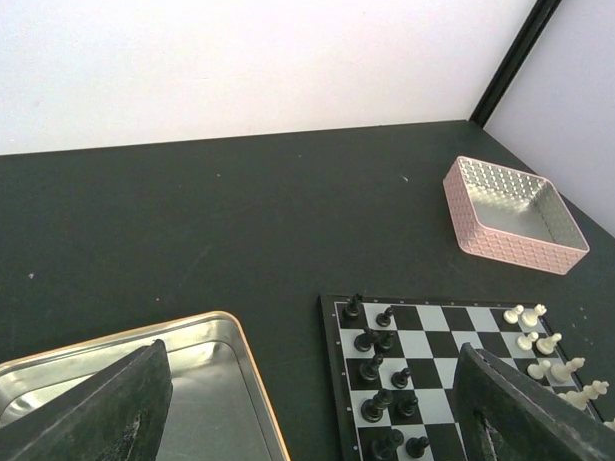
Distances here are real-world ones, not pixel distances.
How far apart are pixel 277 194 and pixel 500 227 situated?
35.1 cm

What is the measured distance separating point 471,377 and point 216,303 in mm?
344

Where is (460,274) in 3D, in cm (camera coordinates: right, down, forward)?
(20.0, 5.8, 51.0)

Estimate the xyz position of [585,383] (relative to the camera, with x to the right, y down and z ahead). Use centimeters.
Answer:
(31.4, 17.2, 43.3)

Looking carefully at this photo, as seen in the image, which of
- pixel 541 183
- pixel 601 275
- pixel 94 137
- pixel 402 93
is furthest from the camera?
pixel 402 93

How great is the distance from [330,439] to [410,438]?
0.223 ft

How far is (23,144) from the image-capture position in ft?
1.664

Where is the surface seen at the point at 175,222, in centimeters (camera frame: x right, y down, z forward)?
(-15.6, -1.0, 46.5)

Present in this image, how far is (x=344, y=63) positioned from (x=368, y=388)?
0.503 meters

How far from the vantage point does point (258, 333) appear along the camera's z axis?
1.275 feet

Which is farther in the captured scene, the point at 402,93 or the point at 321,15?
the point at 402,93

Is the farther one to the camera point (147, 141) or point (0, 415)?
point (147, 141)

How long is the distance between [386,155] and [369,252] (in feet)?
0.796

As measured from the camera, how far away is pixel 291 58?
0.590 meters

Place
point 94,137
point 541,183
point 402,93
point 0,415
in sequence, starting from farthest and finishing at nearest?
point 402,93 → point 541,183 → point 94,137 → point 0,415

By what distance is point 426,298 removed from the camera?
46.9cm

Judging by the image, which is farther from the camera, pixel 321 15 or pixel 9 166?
pixel 321 15

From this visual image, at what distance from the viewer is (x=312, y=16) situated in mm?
557

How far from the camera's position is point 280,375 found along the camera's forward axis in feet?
1.194

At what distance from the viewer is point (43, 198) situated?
44.7cm

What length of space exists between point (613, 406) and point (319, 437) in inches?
13.23

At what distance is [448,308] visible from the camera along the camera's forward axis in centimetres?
44.6

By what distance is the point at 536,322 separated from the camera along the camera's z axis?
0.453m
